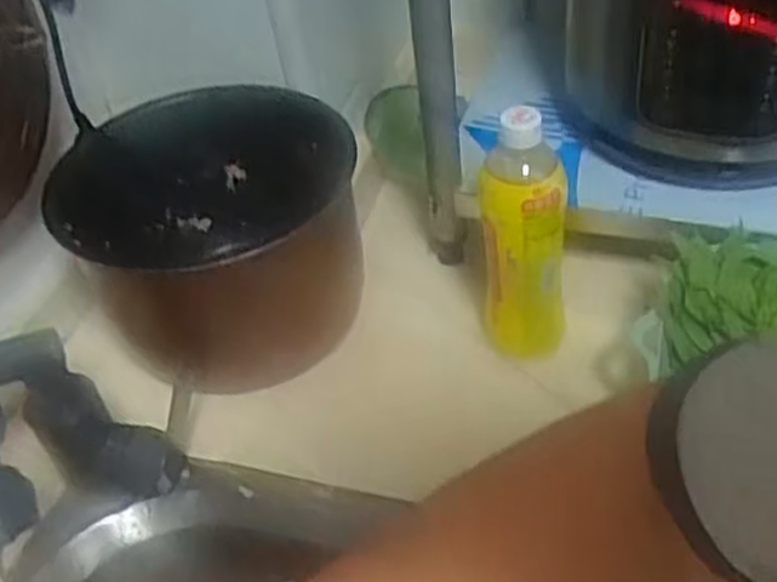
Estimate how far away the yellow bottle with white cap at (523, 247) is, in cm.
69.7
